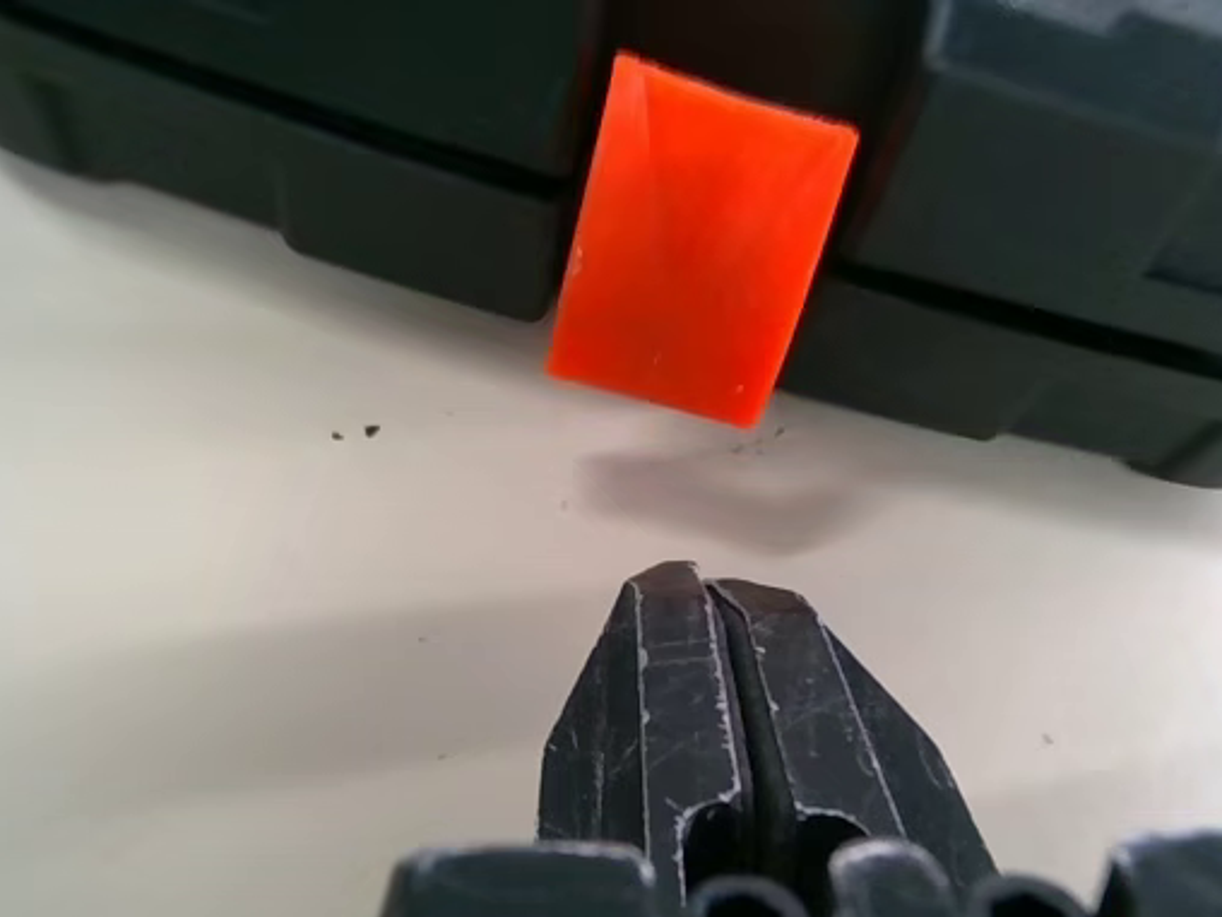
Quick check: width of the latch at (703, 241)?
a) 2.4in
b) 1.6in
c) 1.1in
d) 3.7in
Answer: c) 1.1in
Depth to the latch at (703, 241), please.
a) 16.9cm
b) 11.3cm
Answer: b) 11.3cm
